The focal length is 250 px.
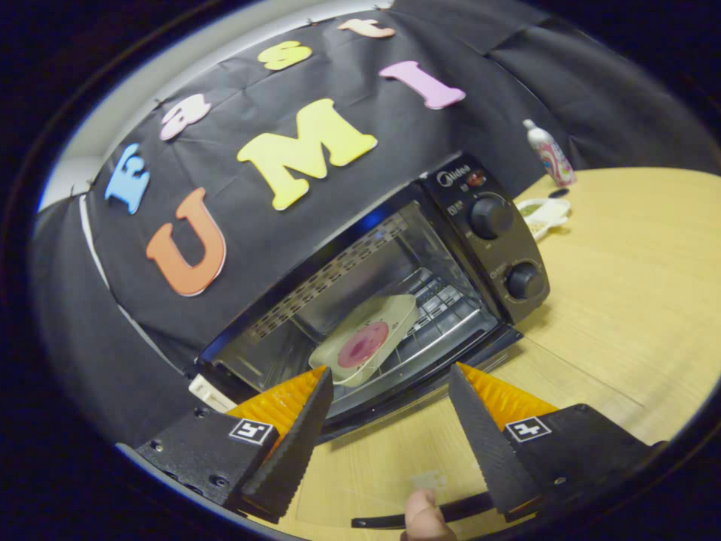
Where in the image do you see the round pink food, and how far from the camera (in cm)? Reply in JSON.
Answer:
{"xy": [363, 340], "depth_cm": 30.6}

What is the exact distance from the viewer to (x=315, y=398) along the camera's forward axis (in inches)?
4.22

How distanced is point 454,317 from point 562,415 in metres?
0.201

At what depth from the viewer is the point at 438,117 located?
58.4 cm

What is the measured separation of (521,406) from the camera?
0.072 meters

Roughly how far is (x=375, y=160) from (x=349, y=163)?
7.4cm

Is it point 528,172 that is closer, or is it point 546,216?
point 546,216

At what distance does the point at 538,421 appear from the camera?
5.3 cm

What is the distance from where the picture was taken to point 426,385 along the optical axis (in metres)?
0.203

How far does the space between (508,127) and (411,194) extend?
0.782 meters

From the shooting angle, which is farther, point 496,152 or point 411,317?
point 496,152

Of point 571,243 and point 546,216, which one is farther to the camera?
point 546,216

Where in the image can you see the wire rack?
(441,312)

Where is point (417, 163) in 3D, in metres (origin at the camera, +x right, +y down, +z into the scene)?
(0.157, -0.351, 0.622)

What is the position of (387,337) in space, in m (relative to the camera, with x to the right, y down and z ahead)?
(0.030, 0.089, 0.271)

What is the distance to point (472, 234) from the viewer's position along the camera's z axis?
176 mm

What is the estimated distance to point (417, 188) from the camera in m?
0.171

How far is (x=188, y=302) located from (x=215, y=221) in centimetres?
32.1

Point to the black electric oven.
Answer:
(385, 293)

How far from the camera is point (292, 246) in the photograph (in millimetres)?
660
